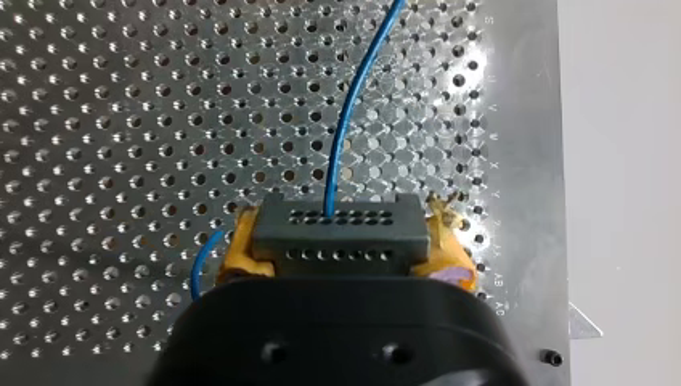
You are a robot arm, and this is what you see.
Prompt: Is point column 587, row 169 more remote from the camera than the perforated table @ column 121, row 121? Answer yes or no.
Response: yes

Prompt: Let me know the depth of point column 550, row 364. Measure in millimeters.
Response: 350 millimeters

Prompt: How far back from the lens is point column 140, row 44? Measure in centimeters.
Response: 33.2 centimeters

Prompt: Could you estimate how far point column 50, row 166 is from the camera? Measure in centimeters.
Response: 32.9 centimeters

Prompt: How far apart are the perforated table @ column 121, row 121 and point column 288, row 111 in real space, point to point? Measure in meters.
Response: 0.113 meters

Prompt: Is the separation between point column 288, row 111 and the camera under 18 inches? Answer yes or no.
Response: yes

